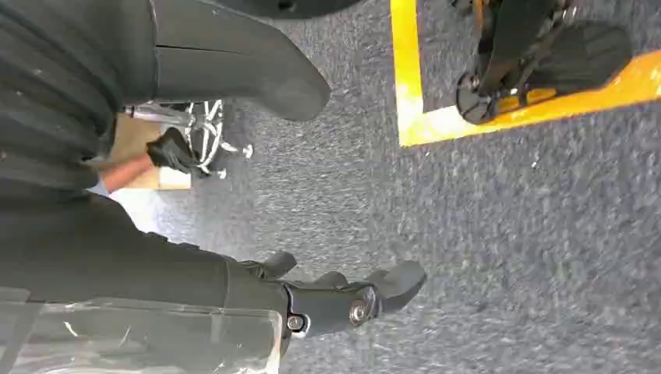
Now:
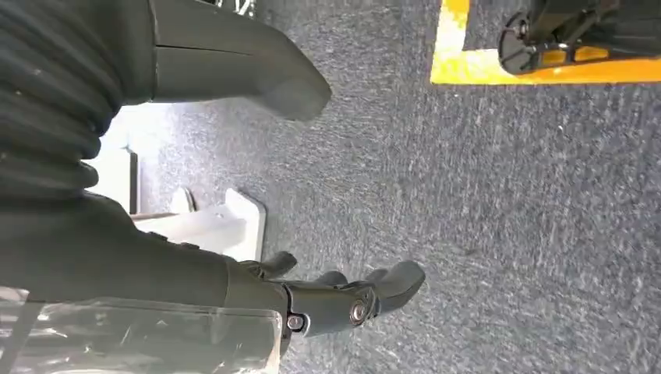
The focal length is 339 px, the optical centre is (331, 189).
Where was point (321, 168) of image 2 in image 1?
[308, 249]
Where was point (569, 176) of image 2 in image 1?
[558, 208]
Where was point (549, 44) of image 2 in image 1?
[501, 91]
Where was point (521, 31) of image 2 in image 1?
[473, 85]
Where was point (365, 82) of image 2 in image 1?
[338, 158]
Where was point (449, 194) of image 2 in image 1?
[444, 250]
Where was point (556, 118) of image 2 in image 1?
[528, 156]
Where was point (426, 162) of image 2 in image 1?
[414, 222]
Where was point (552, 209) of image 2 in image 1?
[552, 245]
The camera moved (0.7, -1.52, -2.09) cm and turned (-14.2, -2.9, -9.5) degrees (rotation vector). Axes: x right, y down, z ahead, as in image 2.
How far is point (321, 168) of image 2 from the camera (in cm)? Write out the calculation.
Match in image 1: (308, 249)
Lens distortion: small
Corrected for the turn = (308, 249) rotated by (14.2, 2.9, 9.5) degrees = (323, 162)
Shift in y = 162 - 168 = -6 px, too small to triangulate
Depth by eye: about 94.1 cm
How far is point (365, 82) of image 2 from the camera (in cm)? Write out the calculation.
Match in image 1: (338, 158)
Lens distortion: small
Corrected for the turn = (338, 158) rotated by (14.2, 2.9, 9.5) degrees = (369, 73)
Shift in y = 73 - 82 = -9 px, too small to triangulate
Depth by eye: about 80.4 cm
